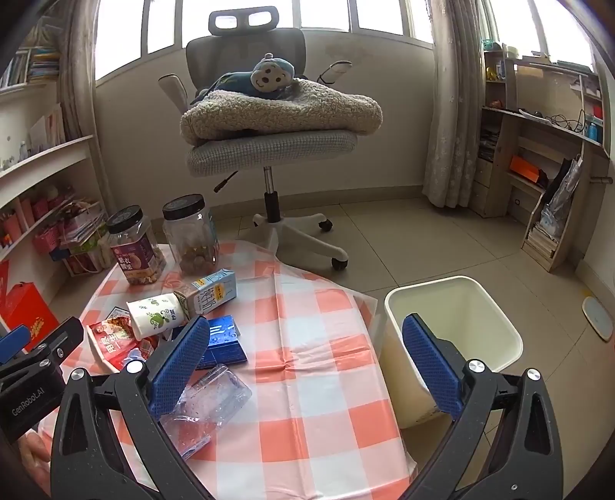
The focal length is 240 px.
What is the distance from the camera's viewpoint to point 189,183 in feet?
3.963

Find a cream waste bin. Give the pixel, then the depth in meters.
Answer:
[496,315], 0.330 meters

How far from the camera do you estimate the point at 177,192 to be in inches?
47.85

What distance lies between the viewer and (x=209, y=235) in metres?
0.473

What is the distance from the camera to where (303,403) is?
25.3 centimetres

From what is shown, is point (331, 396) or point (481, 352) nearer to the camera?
point (331, 396)

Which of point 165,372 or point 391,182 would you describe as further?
point 391,182

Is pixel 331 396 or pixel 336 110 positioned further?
pixel 336 110

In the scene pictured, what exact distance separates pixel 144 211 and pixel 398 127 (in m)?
1.654

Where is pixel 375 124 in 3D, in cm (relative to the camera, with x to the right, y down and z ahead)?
(19.7, -37.0, 60.1)

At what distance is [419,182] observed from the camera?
4.718ft

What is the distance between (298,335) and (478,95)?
151.4 cm

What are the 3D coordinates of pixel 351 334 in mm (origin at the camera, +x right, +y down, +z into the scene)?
(66, 126, 342)

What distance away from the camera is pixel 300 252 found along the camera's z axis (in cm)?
101.7

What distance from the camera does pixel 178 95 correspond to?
56.0 cm

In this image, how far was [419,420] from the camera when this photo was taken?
35.3 centimetres

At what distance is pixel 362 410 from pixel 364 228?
3.279 ft

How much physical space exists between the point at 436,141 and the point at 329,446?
1.439 m
